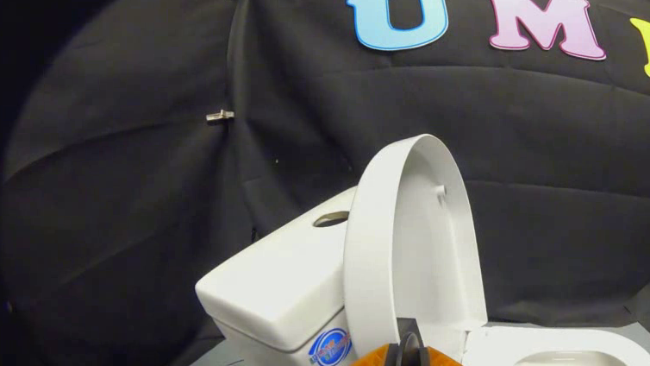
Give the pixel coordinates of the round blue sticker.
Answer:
(329,348)
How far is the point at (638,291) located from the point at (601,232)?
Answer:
456 mm
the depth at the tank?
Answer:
235 mm
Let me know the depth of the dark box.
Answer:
The camera can't see the dark box from here.
